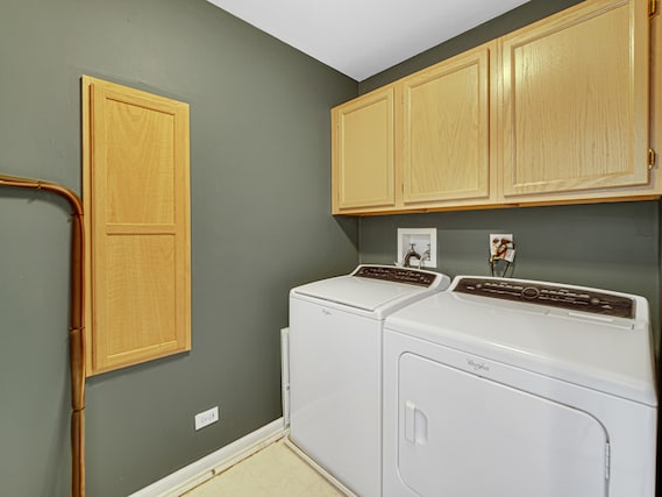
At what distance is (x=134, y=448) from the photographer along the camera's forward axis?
4.74ft

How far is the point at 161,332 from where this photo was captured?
4.84 feet

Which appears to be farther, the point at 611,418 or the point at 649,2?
the point at 649,2

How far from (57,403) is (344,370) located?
3.92ft

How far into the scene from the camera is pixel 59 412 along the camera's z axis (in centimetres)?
126

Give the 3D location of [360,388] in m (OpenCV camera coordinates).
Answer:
(0.14, 0.65, 1.38)

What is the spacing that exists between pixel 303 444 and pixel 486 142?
6.34 feet

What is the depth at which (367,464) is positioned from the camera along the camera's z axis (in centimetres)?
137

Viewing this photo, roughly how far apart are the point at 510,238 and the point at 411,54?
4.62 ft

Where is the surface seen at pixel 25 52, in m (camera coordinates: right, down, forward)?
(-1.14, -0.73, 1.17)

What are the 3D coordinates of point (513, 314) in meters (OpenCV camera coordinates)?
(0.76, 0.27, 1.19)

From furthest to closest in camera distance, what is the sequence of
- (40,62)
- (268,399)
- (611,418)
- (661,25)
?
1. (268,399)
2. (40,62)
3. (661,25)
4. (611,418)

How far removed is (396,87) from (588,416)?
70.4 inches

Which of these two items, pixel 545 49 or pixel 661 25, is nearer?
pixel 661 25

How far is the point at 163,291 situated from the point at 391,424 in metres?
1.22

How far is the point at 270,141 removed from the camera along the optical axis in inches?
74.3

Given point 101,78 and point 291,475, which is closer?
point 101,78

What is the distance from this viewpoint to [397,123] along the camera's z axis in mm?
1790

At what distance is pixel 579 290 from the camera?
50.3 inches

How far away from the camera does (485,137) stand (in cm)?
143

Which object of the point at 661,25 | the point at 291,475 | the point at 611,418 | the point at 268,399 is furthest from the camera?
the point at 268,399

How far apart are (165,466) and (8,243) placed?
123cm

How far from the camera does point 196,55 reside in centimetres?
158
